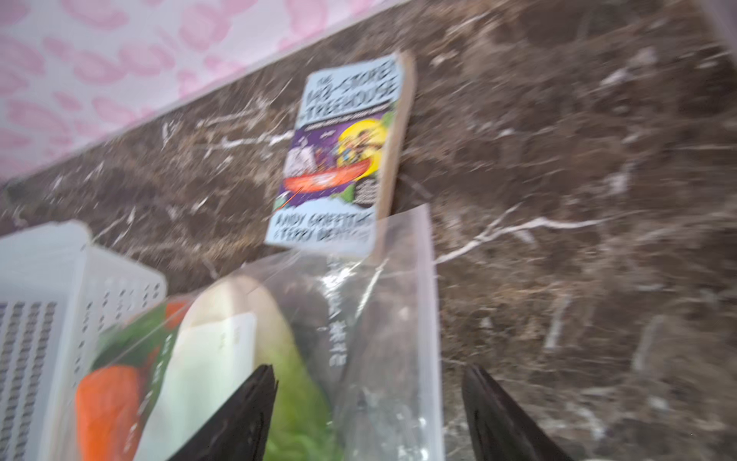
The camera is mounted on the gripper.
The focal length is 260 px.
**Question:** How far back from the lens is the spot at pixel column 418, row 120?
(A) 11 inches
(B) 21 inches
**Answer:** (A)

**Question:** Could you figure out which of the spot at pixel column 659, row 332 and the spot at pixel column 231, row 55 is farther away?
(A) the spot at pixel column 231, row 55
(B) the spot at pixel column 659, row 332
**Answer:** (A)

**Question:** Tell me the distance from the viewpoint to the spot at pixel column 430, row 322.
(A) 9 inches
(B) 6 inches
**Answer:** (A)

